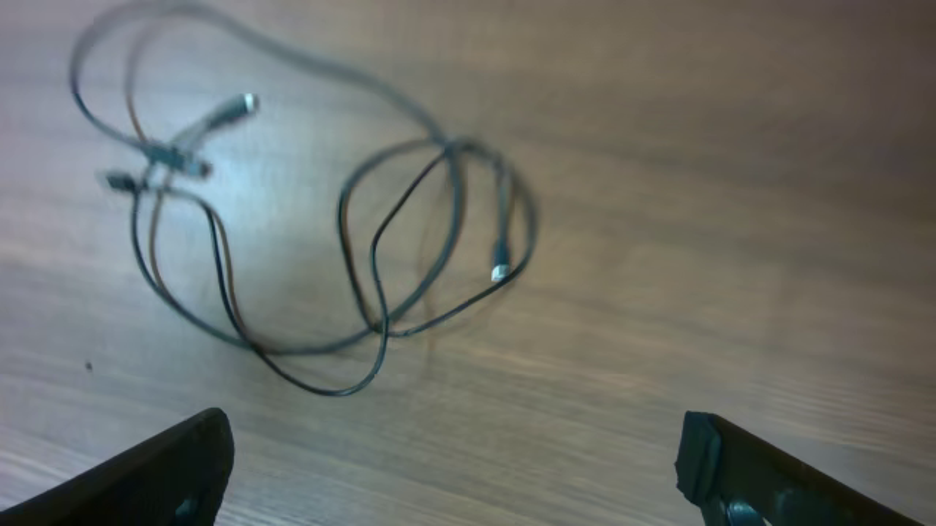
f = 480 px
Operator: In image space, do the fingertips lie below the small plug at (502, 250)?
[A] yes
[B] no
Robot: [A]
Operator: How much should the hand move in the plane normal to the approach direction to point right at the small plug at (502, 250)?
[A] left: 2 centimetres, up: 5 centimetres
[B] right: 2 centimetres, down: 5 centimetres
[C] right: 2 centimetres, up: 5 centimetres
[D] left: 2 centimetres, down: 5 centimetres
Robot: [B]
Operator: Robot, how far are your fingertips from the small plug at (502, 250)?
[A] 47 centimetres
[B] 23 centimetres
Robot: [B]
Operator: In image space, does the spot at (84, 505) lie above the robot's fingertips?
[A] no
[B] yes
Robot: [A]
